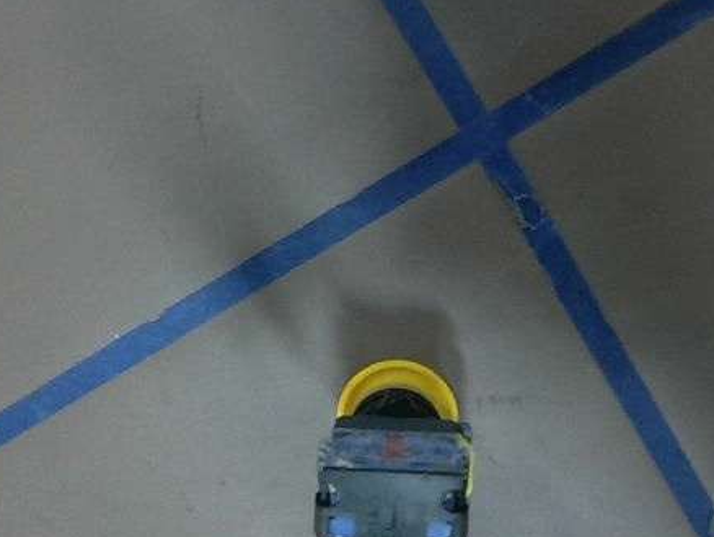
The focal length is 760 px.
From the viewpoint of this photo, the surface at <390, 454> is 179 mm away.
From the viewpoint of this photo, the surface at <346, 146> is 232 mm away.
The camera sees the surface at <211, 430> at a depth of 250 mm.
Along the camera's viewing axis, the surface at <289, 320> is 242 mm out.
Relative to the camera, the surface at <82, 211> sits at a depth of 242 mm.
